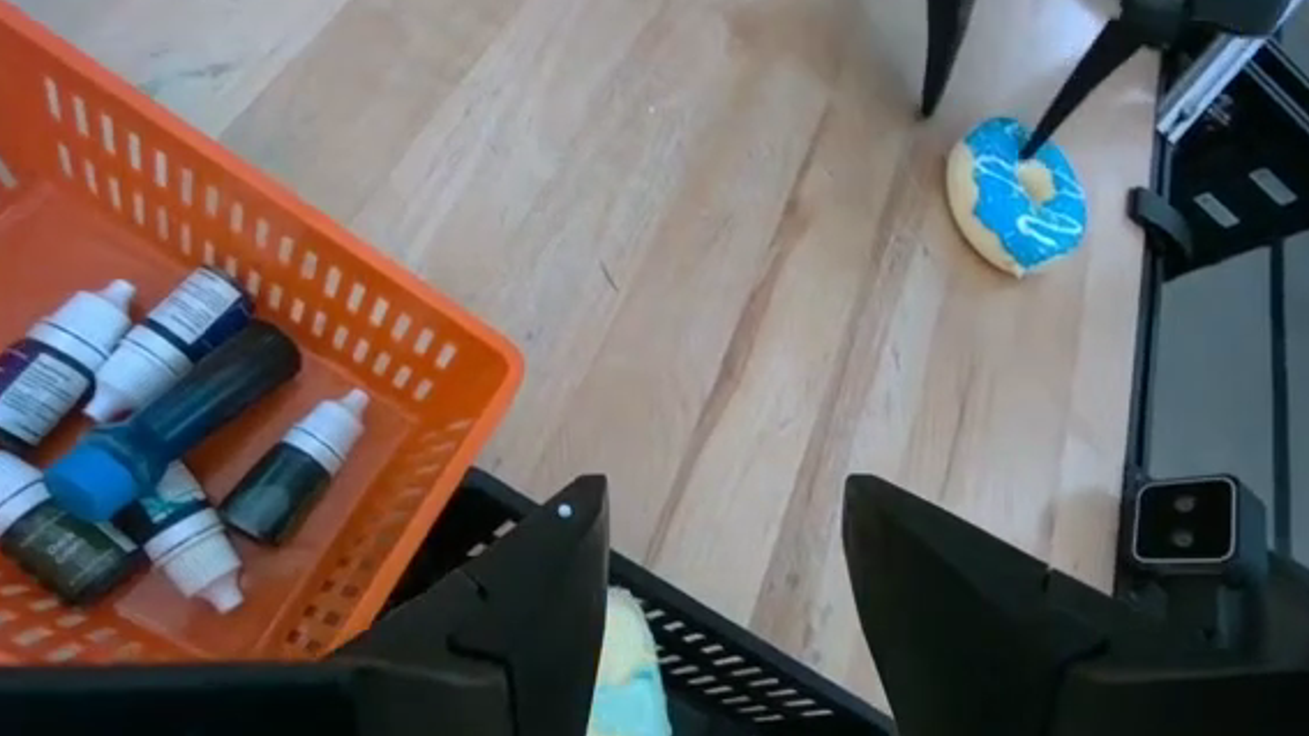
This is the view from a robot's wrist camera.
Should I advise someone starting from the cap located at <148, 363> to search to the right in the image for the donut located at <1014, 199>? Answer: yes
If I tell someone to run a cable straight from the camera to one object, which needs less cable, the cap located at <148, 363> or the donut? Answer: the cap
From the camera's view, would pushing the donut on its left side make it slide toward the cap located at <148, 363>? Answer: no
In a y-up frame laid over the photo, is the y component of the offset vector from the donut toward the cap located at <148, 363> positive or negative? Answer: negative
Would an on-camera flash light the donut more strongly than the cap located at <148, 363>? Answer: no
If the cap located at <148, 363> and the donut were each packed in a box cut exactly to size, which box would the cap located at <148, 363> go into, the bigger box or the smaller box? Answer: the smaller box
